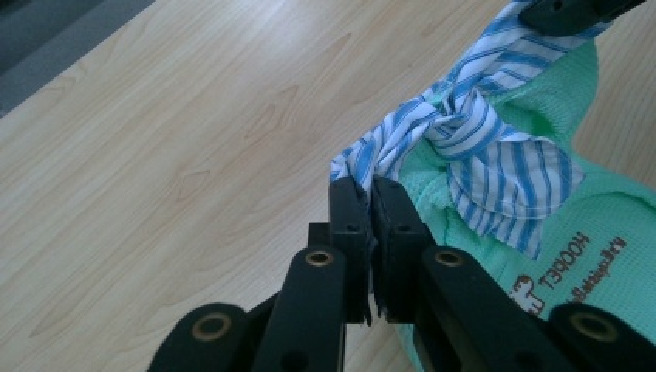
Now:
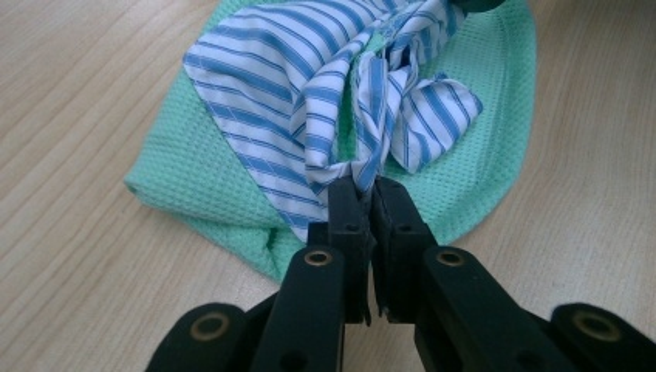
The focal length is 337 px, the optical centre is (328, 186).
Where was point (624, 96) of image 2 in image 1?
out of view
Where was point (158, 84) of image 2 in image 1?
hidden
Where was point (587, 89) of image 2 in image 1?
out of view
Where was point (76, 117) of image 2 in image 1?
hidden
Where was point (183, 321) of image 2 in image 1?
on the gripper
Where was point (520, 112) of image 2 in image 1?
out of view
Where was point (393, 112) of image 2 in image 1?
moved
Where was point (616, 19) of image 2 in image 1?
out of view
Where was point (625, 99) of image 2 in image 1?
out of view
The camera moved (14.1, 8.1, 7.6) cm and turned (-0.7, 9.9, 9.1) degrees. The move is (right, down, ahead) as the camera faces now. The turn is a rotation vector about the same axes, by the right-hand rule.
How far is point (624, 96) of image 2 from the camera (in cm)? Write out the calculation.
In image 1: out of view, so can't triangulate
Depth ≈ 15.6 cm
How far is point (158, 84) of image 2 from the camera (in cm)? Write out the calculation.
In image 1: hidden, so can't triangulate
Depth ≈ 15.2 cm
